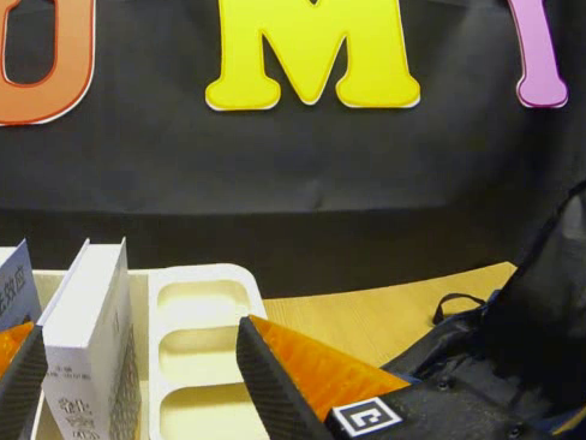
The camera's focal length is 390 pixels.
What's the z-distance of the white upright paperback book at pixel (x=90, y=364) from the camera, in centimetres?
about 16.3 cm
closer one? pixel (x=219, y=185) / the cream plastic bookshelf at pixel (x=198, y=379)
the cream plastic bookshelf at pixel (x=198, y=379)
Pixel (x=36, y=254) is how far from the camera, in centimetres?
about 52.9 cm
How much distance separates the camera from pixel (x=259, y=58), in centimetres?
about 51.5 cm
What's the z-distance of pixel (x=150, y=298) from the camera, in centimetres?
about 32.2 cm
